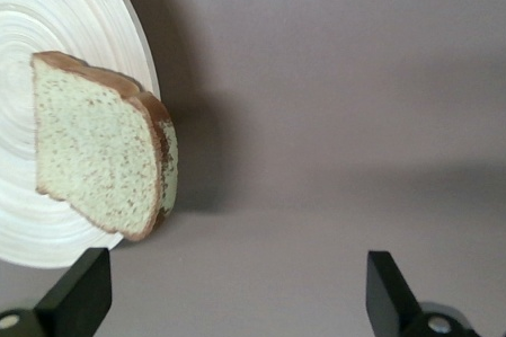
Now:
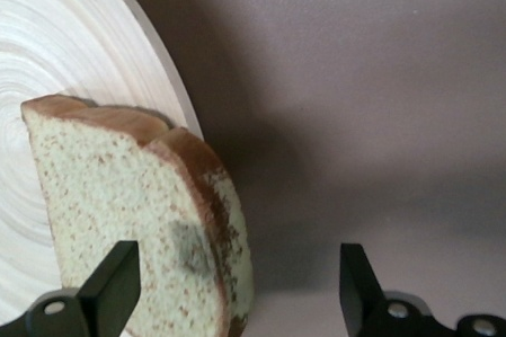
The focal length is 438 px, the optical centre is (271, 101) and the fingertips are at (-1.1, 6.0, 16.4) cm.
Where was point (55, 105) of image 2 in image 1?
[60, 60]
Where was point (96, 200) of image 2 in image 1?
[81, 128]
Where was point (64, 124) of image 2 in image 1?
[67, 75]
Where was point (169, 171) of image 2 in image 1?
[138, 116]
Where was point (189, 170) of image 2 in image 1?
[151, 118]
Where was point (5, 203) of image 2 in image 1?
out of view
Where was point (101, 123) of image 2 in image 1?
[97, 80]
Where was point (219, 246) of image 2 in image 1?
[161, 163]
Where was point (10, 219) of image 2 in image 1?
out of view
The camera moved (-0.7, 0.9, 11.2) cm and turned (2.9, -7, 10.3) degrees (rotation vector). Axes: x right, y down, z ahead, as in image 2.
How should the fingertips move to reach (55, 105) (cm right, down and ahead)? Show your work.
Same point in image 1: (60, 60)
Lens distortion: small
With the camera's turn undone = (60, 60) rotated by (-2.9, 7, -10.3) degrees = (121, 115)
Parallax in x = 121 − 55 = 66 px
Pixels from centre = 121 − 271 = -150 px
Depth = (focal length × move right − pixels from centre × move ahead) / parallax = (438 × (-0.7) − (-150) × 11.2) / 66 = (-306.6 − (-1680)) / 66 = 1373.4 / 66 = 20.8 cm
Right of the camera = (x − centre x) × depth / focal length = (55 − 271) × 20.8 / 438 = -10.3 cm
Down from the camera = (y − centre y) × depth / focal length = (105 − 101) × 20.8 / 438 = 0.2 cm
From the fingertips = (right, down, depth) − fingertips = (-10.3, 0.2, 20.8) − (-1.1, 6.0, 16.4) = (-9.2, -5.8, 4.4) cm
If I closed now, would that point be between the fingertips? no
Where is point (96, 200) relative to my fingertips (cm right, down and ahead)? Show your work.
Same point in image 1: (81, 128)
Lens distortion: small
With the camera's turn undone = (81, 128) rotated by (-2.9, 7, -10.3) degrees = (150, 176)
Parallax in x = 150 − 96 = 54 px
Pixels from centre = 150 − 271 = -121 px
Depth = (focal length × move right − pixels from centre × move ahead) / parallax = (438 × (-0.7) − (-121) × 11.2) / 54 = (-306.6 − (-1355.2)) / 54 = 1048.6 / 54 = 19.4 cm
Right of the camera = (x − centre x) × depth / focal length = (96 − 271) × 19.4 / 438 = -7.8 cm
Down from the camera = (y − centre y) × depth / focal length = (200 − 101) × 19.4 / 438 = 4.4 cm
From the fingertips = (right, down, depth) − fingertips = (-7.8, 4.4, 19.4) − (-1.1, 6.0, 16.4) = (-6.7, -1.6, 3.0) cm
If I closed now, would that point be between the fingertips? no
